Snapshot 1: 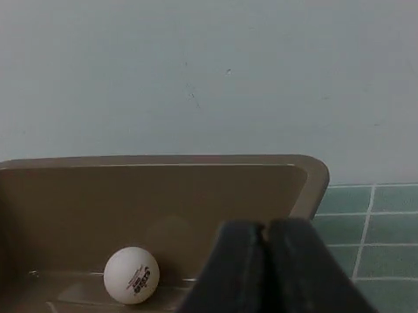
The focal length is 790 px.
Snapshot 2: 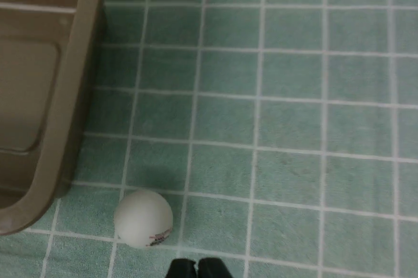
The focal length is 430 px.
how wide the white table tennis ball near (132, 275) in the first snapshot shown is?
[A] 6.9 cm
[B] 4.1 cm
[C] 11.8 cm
[B] 4.1 cm
